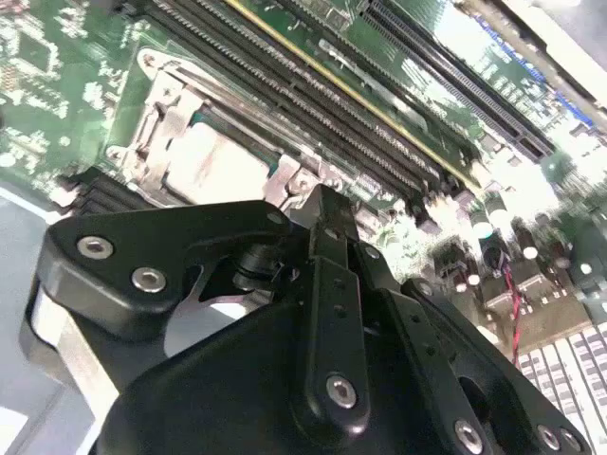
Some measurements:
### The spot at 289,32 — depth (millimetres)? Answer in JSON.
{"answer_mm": 132}

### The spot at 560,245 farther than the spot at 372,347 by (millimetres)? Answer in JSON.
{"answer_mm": 85}

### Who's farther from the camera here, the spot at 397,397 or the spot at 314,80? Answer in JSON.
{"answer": "spot at 314,80"}

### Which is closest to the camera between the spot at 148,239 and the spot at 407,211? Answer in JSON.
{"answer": "spot at 148,239"}

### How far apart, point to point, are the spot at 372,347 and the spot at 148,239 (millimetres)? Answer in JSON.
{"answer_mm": 58}

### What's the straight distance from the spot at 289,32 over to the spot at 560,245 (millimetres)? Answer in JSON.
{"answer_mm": 154}

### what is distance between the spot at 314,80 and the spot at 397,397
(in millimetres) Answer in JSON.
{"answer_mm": 117}

